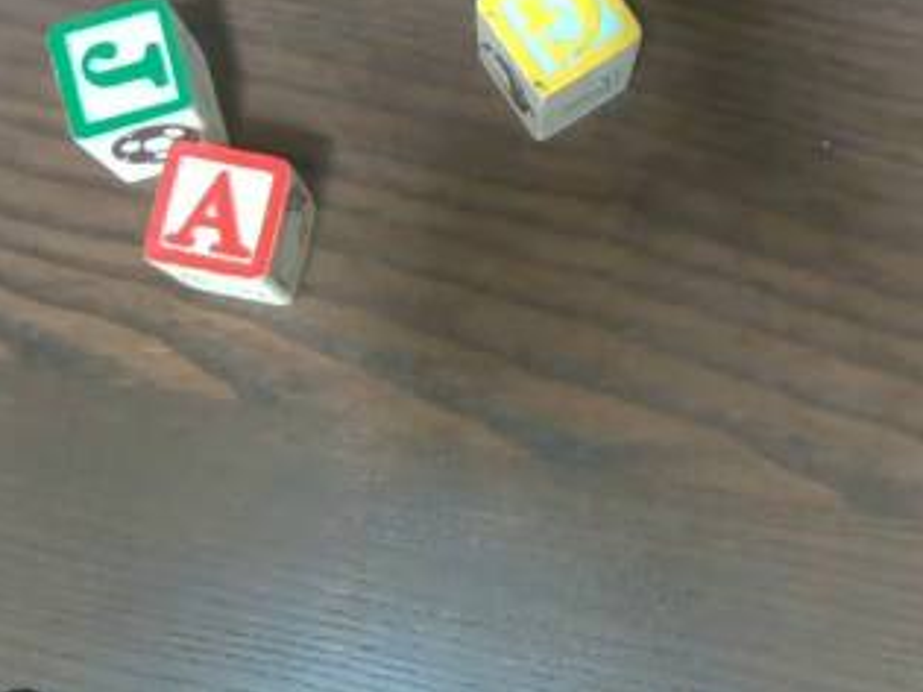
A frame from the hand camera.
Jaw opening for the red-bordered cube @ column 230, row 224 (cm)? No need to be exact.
4 cm

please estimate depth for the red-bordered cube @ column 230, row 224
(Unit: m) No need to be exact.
0.22 m

